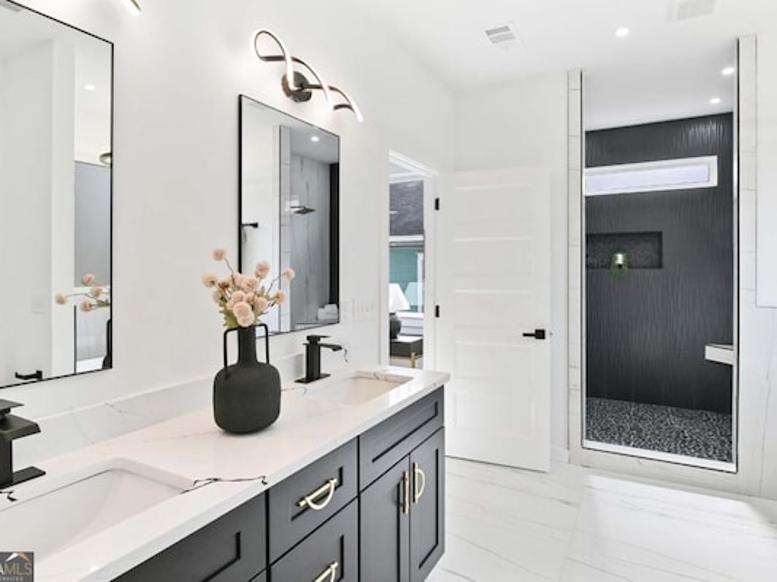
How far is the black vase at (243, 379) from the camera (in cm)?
133.1
